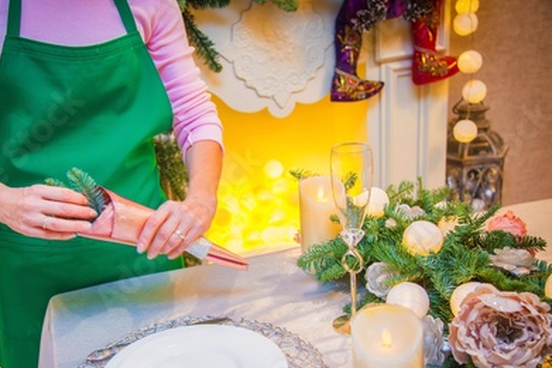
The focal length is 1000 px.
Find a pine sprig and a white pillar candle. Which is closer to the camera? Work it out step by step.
Pine sprig: at (82, 188), depth ≈ 146.4 cm
White pillar candle: at (388, 364), depth ≈ 118.5 cm
Compare the depths: 118.5 < 146.4
Closer: white pillar candle
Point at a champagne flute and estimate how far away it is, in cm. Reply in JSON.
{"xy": [350, 209], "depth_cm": 140.3}
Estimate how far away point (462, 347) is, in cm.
126.2
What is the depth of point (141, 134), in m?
1.811
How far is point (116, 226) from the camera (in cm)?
149.4
